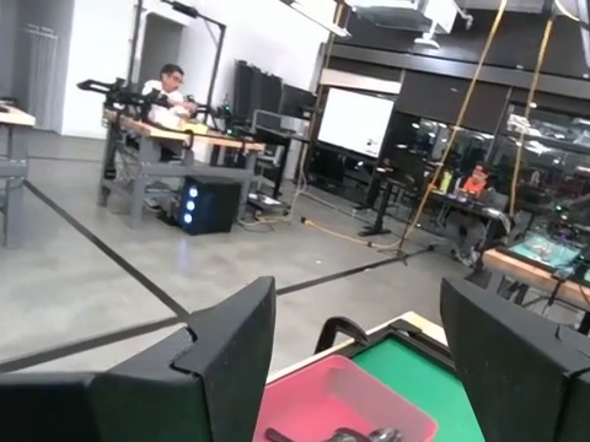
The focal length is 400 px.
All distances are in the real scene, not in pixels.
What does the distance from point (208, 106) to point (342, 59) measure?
2.500 meters

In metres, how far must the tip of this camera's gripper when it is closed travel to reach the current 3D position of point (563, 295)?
1.934

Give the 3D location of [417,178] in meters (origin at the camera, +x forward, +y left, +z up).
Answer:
(3.672, -1.151, 0.398)

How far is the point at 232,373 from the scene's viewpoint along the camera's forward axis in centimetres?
7.2

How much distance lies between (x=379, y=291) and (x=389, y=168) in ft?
4.343

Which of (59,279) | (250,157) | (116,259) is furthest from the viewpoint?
(250,157)

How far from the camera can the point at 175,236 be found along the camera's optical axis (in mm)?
3182

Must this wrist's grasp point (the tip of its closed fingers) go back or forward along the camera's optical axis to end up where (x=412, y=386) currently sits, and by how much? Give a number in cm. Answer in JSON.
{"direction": "forward", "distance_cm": 58.2}

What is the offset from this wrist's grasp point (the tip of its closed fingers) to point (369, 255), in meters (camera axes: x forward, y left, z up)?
(3.687, -0.703, -0.316)

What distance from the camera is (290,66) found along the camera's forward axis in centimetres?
517.3

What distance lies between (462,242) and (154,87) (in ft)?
10.614

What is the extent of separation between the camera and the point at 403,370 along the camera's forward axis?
73.0cm

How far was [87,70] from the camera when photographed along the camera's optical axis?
4775 mm

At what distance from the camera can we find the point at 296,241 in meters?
3.721

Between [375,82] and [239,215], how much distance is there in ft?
8.936

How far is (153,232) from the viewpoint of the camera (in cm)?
315.9

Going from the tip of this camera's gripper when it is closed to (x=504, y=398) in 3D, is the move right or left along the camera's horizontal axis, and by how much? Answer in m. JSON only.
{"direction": "right", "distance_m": 0.023}

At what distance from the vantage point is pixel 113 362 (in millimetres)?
1720

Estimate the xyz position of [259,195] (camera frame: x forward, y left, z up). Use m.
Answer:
(4.217, 0.358, 0.264)

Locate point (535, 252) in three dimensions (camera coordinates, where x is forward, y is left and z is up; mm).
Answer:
(1989, -1257, -163)

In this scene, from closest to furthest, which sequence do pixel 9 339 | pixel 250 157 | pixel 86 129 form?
pixel 9 339
pixel 250 157
pixel 86 129

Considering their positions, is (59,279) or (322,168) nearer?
(59,279)

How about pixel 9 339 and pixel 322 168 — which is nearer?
pixel 9 339

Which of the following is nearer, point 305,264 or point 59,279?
point 59,279

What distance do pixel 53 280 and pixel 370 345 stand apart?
6.706 feet

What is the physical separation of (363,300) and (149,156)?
6.435 feet

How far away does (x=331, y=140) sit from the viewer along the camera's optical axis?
17.972 feet
